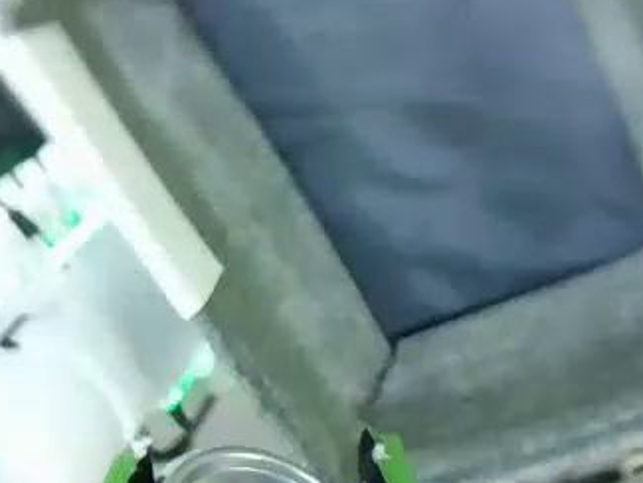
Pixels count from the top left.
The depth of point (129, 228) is 27.7 centimetres.
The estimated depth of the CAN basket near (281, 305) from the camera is 36.0 centimetres.
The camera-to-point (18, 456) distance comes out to 34.7 centimetres.
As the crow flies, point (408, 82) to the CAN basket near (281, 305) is 12.6 centimetres.
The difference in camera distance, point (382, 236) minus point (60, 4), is 9.5 centimetres.
